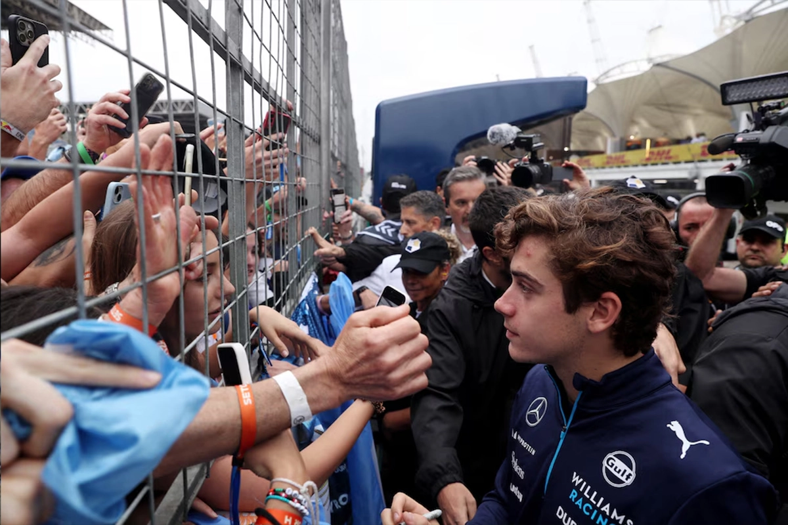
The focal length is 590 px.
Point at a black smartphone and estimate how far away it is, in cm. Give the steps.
Position in the image: (143, 102)
Edges: (119, 134), (156, 78)
Apparent span = √((156 - 119)² + (134 - 78)²) = 67 px
Physical span ≈ 13.0 cm
Depth = focal length · physical span / apparent span = 590 · 13.0 / 67 = 114.5 cm
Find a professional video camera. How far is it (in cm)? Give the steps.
Position in the image: (533, 161)
Edges: (491, 126), (553, 181)
Apparent span = √((553 - 491)² + (181 - 126)²) = 83 px
Physical span ≈ 40.3 cm
Depth = focal length · physical span / apparent span = 590 · 40.3 / 83 = 286.5 cm
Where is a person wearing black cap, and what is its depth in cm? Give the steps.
Position in the image: (395, 418)
Edges: (389, 501), (429, 231)
Apparent span = √((429 - 389)² + (501 - 231)²) = 273 px
Physical span ≈ 103.4 cm
Depth = focal length · physical span / apparent span = 590 · 103.4 / 273 = 223.5 cm
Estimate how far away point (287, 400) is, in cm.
110.0
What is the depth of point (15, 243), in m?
1.062
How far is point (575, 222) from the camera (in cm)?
142.4
